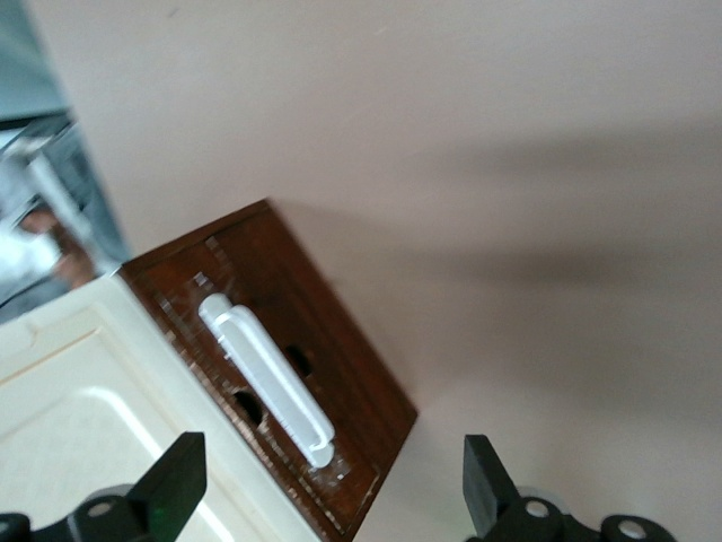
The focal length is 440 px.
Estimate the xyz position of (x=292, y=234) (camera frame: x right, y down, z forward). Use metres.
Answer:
(-0.088, -0.053, 0.541)

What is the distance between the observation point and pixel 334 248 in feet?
1.75

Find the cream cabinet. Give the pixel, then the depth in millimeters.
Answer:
(79,419), 331 millimeters

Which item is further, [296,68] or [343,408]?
[343,408]

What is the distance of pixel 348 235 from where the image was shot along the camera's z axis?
0.51m

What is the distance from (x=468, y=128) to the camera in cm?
39.3

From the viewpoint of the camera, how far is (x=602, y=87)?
33.3 cm

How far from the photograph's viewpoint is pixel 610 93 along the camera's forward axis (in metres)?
0.33

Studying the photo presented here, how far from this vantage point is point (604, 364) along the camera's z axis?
17.47 inches

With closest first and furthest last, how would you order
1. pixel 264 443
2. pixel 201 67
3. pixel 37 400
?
pixel 37 400 → pixel 264 443 → pixel 201 67

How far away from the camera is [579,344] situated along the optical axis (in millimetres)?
447

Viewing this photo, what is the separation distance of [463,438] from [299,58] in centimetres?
50.4

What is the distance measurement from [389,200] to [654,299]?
0.27 m

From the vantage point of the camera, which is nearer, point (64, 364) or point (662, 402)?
point (64, 364)

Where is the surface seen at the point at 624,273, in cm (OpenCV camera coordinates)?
(23.5, -0.3, 39.3)

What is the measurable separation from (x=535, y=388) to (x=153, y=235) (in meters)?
0.60

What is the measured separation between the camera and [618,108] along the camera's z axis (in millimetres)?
335

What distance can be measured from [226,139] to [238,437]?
0.34 m

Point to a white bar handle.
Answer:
[269, 385]
